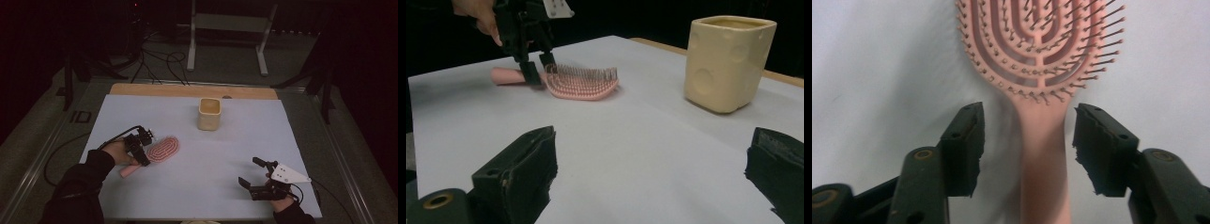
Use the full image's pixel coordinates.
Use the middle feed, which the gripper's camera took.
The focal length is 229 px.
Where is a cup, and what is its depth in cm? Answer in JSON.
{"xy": [726, 63], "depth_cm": 26.5}
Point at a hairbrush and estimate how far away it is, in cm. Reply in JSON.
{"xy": [579, 83], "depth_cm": 36.7}
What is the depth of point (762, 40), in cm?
26.1
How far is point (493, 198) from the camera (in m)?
0.062
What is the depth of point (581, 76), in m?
0.386
